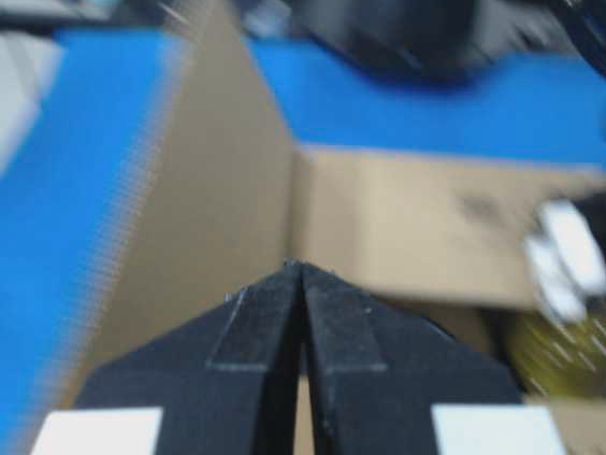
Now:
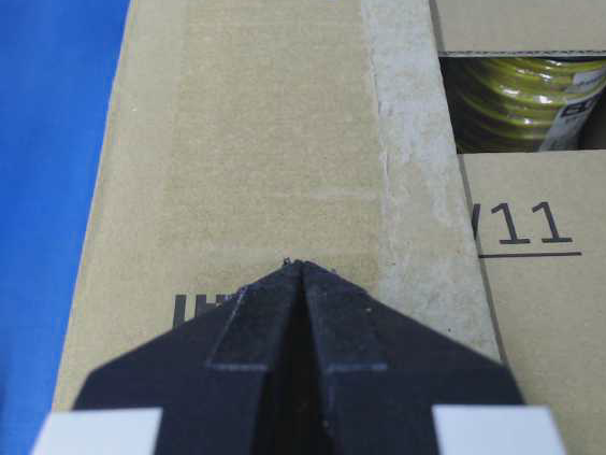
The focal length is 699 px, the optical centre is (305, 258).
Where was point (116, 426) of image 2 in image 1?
on the gripper
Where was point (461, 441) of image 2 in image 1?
on the gripper
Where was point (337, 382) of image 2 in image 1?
on the gripper
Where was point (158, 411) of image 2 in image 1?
on the gripper
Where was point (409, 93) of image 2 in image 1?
hidden
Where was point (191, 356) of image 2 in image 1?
on the gripper
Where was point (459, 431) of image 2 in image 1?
on the gripper
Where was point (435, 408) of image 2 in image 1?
on the gripper
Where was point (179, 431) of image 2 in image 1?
on the gripper
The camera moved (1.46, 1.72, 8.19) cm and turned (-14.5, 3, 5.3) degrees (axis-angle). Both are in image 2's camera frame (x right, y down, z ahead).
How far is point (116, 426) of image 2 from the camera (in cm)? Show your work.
Same point in image 1: it moves with the camera, so can't triangulate
Depth by eye: about 7.4 cm
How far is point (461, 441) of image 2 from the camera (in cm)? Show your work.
Same point in image 1: it moves with the camera, so can't triangulate
Depth by eye: about 7.3 cm
